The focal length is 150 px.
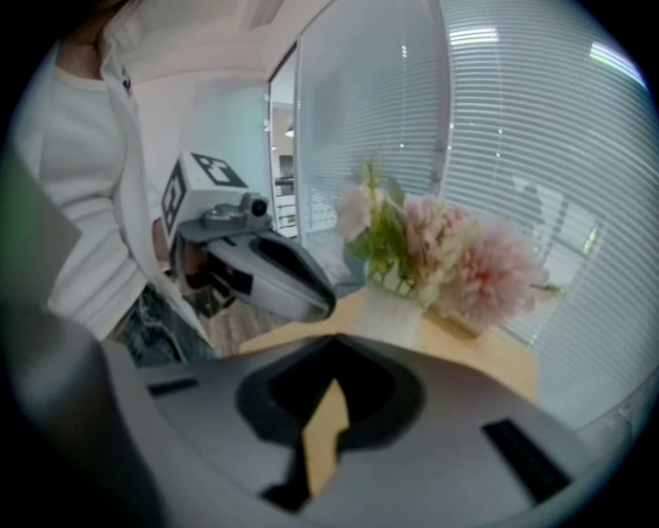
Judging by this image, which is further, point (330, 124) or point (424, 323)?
point (330, 124)

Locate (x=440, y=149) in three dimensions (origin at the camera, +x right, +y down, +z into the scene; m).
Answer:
(0.328, -0.345, 0.363)

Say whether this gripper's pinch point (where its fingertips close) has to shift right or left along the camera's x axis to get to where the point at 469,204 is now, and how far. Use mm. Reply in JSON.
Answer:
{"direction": "right", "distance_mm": 409}

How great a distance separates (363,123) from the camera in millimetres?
549

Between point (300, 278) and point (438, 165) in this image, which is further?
point (438, 165)

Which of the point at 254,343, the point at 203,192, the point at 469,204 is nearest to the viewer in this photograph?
the point at 203,192

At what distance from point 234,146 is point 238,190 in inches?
83.16

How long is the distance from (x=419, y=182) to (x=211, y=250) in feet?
1.950

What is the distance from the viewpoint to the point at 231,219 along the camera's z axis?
4.54 inches

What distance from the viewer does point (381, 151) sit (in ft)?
1.770

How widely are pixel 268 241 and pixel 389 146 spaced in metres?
0.624

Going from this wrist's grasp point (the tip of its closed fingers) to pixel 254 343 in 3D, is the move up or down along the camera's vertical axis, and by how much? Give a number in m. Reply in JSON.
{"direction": "down", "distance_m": 0.138}

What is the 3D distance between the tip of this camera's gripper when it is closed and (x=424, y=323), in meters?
0.385

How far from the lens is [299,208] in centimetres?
123.0

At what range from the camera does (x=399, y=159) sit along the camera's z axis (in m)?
0.495

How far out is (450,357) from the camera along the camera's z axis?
27.9 centimetres

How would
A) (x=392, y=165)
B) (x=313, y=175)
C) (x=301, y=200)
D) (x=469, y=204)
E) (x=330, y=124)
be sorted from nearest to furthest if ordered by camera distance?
(x=469, y=204), (x=392, y=165), (x=330, y=124), (x=313, y=175), (x=301, y=200)

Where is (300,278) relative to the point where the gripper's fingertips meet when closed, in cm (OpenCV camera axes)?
(-1.9, -3.9, 0.7)

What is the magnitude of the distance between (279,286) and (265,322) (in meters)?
1.543

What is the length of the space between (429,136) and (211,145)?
2.147 meters

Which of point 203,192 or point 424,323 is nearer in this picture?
point 203,192

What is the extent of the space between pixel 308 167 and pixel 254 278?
115.3 centimetres

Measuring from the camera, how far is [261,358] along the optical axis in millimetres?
63

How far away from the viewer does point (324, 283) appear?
0.123 metres

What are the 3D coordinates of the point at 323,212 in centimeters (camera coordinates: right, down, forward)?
(-7.1, -32.3, 102.8)

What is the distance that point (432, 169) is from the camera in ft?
1.326

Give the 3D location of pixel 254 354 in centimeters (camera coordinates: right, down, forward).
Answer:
(-4.0, 4.8, 6.7)
